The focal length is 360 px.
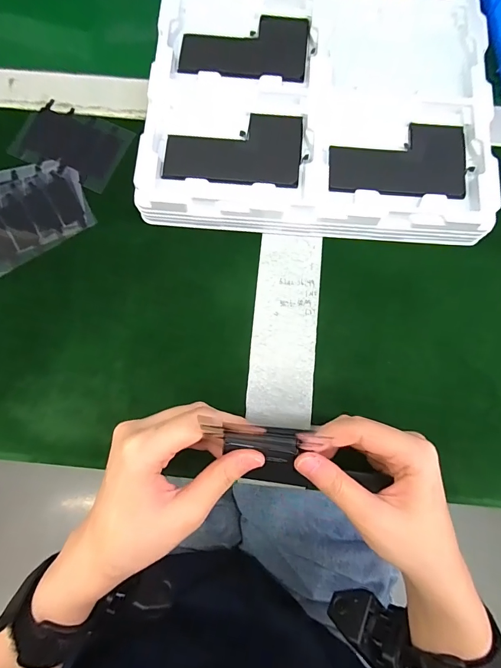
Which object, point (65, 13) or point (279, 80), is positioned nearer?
point (279, 80)

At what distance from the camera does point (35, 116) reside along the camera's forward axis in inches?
12.80

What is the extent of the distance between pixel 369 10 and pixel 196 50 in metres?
0.155

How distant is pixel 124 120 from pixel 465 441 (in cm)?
39.0

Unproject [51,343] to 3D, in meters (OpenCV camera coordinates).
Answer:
(-0.157, 0.008, 0.287)

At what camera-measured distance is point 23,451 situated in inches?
10.57

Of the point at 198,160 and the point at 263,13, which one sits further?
the point at 263,13

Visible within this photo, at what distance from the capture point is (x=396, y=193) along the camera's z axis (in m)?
0.281

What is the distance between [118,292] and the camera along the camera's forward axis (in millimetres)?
295

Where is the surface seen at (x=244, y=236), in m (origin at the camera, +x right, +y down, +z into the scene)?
(-0.005, -0.081, 0.302)

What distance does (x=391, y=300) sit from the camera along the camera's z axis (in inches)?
11.47

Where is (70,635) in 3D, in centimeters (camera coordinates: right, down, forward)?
(-10.7, 17.9, 21.6)

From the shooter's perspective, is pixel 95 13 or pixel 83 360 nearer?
pixel 83 360

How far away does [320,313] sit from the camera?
11.37 inches

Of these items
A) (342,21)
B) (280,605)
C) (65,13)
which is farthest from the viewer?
(65,13)

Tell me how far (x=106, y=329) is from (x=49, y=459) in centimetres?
10.3

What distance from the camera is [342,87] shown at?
11.81 inches

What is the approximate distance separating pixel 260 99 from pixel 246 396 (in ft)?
0.793

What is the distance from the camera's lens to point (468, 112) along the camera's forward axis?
0.294 m

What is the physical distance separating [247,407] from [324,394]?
59mm

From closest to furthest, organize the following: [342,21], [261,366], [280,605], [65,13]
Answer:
[261,366]
[342,21]
[280,605]
[65,13]

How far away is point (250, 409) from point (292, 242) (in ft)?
0.462

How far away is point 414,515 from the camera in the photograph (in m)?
0.198
